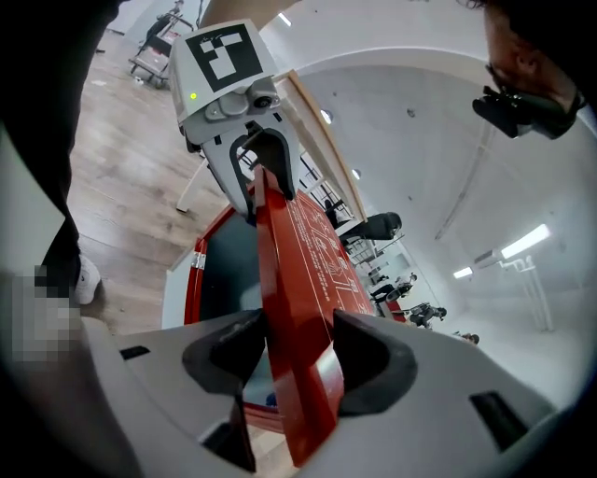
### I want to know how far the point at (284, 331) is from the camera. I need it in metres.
0.086 metres from the camera.

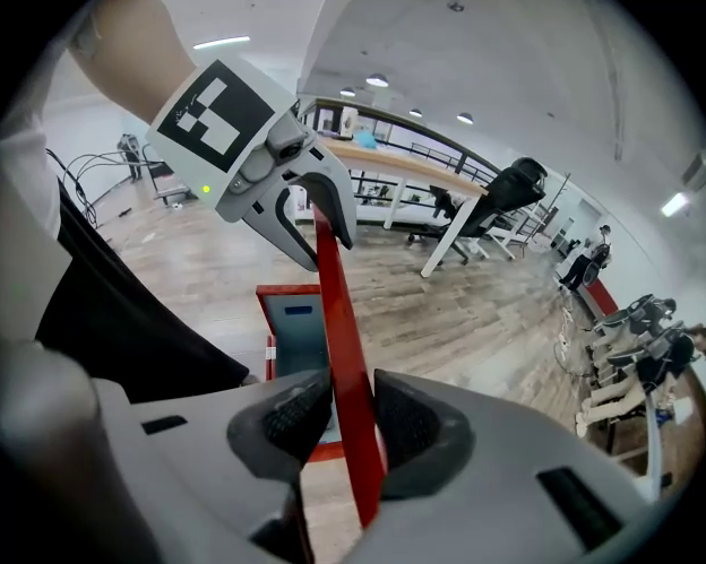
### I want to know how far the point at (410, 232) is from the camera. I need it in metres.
1.797 metres from the camera.

